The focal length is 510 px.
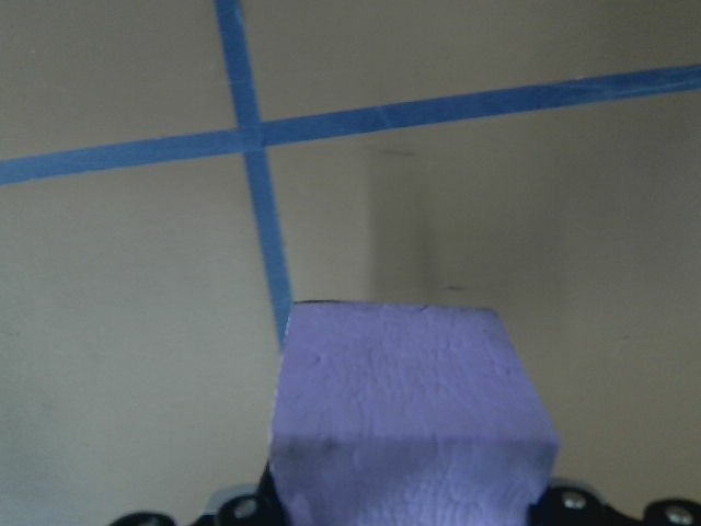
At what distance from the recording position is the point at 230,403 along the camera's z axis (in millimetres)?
245

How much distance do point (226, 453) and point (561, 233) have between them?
190mm

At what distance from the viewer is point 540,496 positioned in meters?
0.113

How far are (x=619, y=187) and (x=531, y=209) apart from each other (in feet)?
0.123

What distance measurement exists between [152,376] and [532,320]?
0.180 metres

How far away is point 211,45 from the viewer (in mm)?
205

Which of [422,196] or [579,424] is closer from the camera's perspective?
[422,196]

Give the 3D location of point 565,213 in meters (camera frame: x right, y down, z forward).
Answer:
(0.091, -0.021, 0.218)

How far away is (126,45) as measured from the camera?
0.205m

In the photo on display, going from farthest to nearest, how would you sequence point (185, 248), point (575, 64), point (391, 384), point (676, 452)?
point (676, 452) > point (185, 248) > point (575, 64) > point (391, 384)

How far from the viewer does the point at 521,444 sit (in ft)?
0.379

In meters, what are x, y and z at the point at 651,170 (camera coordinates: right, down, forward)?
(0.125, -0.039, 0.213)

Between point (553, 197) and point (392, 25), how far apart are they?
9.8cm

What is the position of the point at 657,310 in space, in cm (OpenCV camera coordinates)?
(13.7, 2.2, 22.8)

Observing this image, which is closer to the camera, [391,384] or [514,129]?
[391,384]

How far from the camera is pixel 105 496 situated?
0.261 metres

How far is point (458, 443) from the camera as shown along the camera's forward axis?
4.54 inches

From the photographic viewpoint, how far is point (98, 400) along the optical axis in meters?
0.246

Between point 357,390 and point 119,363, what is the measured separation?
6.34 inches

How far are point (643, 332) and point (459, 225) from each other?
0.327 feet

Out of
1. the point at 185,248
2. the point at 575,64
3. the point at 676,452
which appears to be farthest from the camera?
the point at 676,452

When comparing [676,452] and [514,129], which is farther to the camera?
[676,452]

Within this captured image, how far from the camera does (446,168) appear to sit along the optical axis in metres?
0.215
